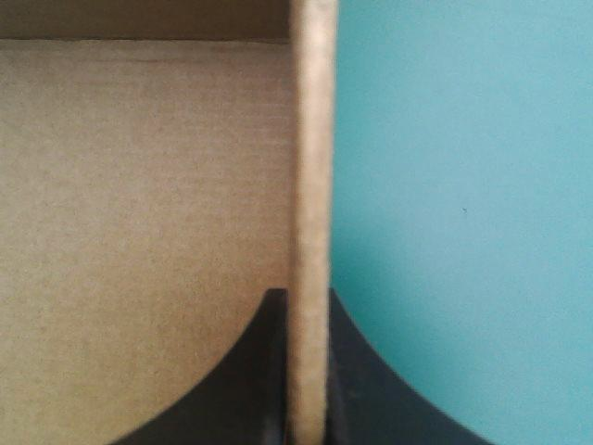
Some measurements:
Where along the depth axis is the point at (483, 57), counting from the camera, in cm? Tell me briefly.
That's 34.2cm.
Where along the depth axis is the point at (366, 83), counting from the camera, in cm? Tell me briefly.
That's 35.8cm.
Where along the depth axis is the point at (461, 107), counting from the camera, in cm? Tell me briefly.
That's 33.7cm.
